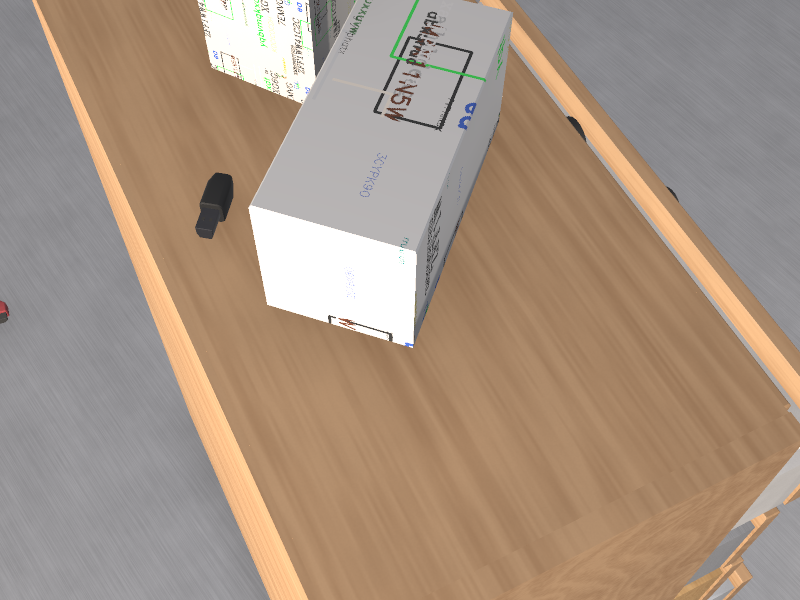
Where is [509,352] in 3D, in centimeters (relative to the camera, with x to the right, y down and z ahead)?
(4.7, 2.3, 44.0)

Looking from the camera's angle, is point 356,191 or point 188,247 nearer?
point 356,191

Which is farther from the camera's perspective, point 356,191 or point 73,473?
point 73,473

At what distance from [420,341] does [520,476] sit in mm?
74

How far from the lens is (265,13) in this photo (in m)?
0.473

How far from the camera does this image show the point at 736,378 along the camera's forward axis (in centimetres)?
43.4

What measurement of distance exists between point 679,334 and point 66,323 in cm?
87.0

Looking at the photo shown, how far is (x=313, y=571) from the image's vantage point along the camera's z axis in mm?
389

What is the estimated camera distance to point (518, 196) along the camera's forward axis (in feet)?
1.591

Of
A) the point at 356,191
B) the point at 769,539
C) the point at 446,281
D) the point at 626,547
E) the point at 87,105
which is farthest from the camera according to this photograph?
the point at 769,539

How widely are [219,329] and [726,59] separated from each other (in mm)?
1127

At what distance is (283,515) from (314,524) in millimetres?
13

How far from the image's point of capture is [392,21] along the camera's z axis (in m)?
0.444

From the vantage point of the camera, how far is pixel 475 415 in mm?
424

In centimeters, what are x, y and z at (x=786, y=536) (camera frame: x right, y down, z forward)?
(39.0, 23.9, 103.2)

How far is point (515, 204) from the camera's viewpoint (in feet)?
1.583

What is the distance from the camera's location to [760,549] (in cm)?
102.5
